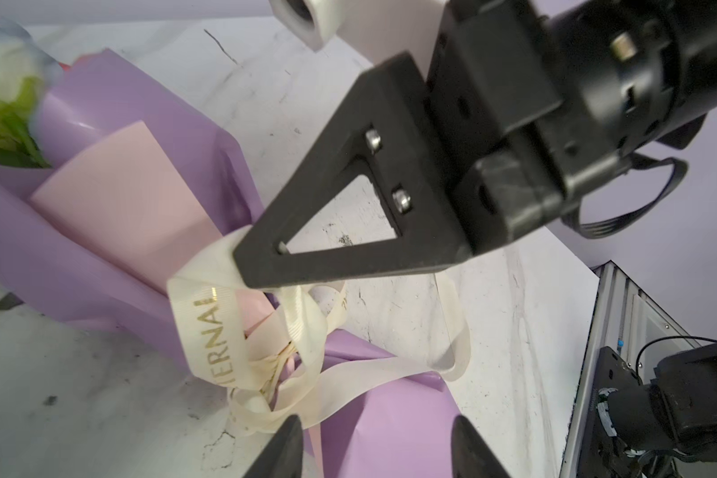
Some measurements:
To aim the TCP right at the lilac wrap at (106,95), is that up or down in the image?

up

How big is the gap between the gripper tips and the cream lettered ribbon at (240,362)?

87 mm

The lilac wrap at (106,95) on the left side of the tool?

yes

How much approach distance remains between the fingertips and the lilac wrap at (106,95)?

121 mm

